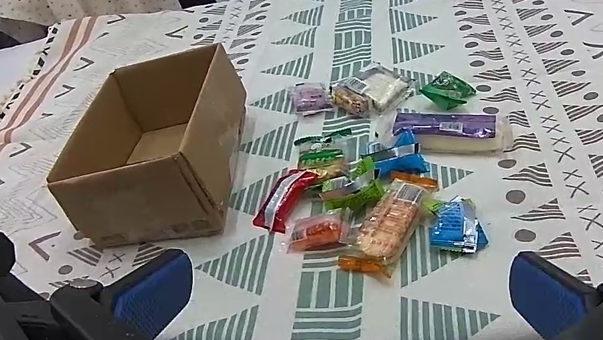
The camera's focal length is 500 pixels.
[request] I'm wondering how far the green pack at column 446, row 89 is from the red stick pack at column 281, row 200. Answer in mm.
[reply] 215 mm
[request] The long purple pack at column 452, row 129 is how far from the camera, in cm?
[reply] 46.1 cm
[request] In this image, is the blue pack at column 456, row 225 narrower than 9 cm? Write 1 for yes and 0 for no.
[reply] 1
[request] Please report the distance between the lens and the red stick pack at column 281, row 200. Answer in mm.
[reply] 433 mm
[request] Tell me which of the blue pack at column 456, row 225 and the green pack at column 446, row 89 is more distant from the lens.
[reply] the green pack
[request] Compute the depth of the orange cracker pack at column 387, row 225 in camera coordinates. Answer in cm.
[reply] 38.6 cm
